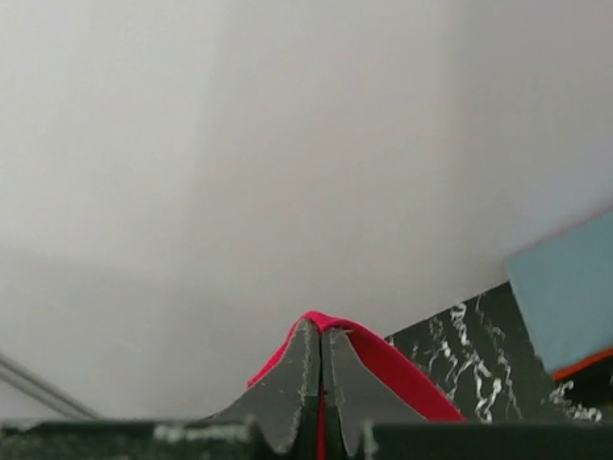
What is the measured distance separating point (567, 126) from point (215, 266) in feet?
1.796

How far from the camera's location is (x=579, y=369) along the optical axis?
627mm

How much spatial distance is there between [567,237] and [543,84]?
23.8 centimetres

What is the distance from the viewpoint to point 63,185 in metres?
0.729

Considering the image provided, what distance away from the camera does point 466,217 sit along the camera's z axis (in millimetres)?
766

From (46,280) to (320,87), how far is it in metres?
0.539

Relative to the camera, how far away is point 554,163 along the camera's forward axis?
0.712 meters

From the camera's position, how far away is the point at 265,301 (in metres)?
0.870

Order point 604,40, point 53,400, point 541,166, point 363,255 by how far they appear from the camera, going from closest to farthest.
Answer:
point 604,40 < point 541,166 < point 363,255 < point 53,400

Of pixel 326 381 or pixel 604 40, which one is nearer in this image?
pixel 326 381

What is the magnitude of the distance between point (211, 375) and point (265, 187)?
1.461 feet

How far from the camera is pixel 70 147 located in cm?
69.4

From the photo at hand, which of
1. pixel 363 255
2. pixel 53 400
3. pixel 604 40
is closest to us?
pixel 604 40

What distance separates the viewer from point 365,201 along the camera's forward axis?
0.749 m

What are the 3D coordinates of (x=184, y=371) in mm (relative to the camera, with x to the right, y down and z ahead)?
(-233, 272, 980)

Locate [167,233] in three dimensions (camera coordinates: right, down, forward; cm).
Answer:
(-20.7, 0.6, 78.0)

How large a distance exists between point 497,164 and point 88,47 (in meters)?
0.540

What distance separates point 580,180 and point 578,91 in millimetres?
140

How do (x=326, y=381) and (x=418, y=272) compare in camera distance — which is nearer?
(x=326, y=381)

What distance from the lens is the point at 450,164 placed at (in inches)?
28.07

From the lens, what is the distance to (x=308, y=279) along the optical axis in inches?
33.02

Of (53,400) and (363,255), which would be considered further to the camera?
(53,400)

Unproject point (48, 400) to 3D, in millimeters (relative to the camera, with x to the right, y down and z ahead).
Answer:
(-501, 331, 989)
